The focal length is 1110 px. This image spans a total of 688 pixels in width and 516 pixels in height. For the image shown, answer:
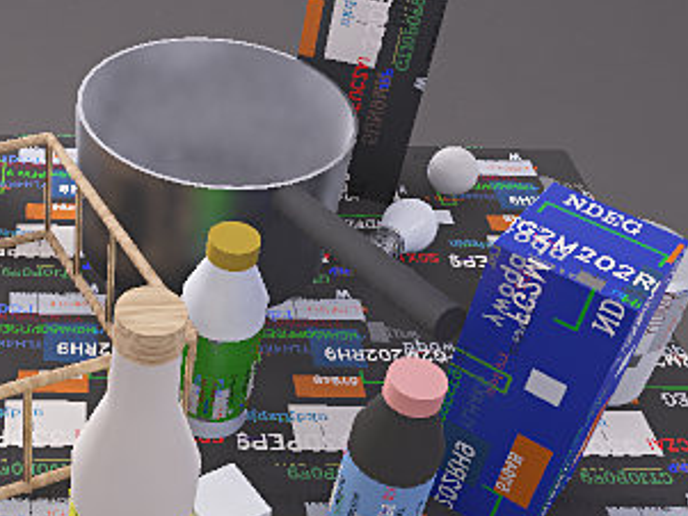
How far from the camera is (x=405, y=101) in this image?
877 mm

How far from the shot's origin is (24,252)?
0.807 metres

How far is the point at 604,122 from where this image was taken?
2.905 metres

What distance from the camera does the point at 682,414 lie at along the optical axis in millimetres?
807

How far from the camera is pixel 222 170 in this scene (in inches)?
36.53

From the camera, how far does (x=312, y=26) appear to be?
2.791 ft

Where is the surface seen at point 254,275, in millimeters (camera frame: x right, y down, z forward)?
(-52, 10, 645)

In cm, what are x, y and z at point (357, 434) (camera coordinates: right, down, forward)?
(0.6, 9.3, 59.5)

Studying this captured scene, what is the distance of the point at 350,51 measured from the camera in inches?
33.81

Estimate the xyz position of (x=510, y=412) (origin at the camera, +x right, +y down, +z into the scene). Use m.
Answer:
(0.088, 0.085, 0.639)

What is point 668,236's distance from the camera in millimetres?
622

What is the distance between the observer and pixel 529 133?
2806 millimetres
